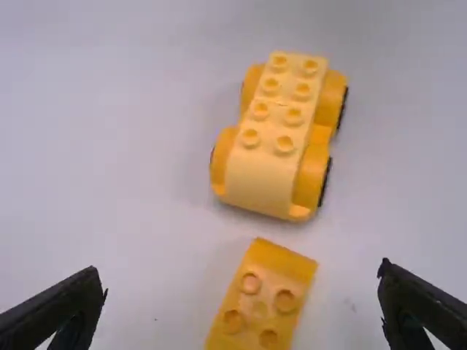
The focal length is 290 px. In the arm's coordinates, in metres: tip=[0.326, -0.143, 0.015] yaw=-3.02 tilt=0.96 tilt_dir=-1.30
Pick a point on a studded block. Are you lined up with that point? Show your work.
Studded block: pixel (260, 302)
Spot straight below the gripper: (256, 292)
Error right in the picture ≈ 0.002 m
Error up in the picture ≈ -0.004 m
Picture right, in the arm's axes = (cos(yaw), sin(yaw)) = (cos(-3.02), sin(-3.02)) = (-0.993, -0.121)
Picture up, in the arm's axes = (-sin(yaw), cos(yaw)) = (0.121, -0.993)
Move = error right × picture right + error up × picture up = 0.002 × (-0.993, -0.121) + (-0.004) × (0.121, -0.993) = (-0.002, 0.004) m
New position = tip + move = (0.326, -0.143) + (-0.002, 0.004) = (0.324, -0.139) m
Length of the move = √((-0.002)² + 0.004²) = 0.004 m
Lined up (within 0.02 m)? 0.004 < 0.02, so yes
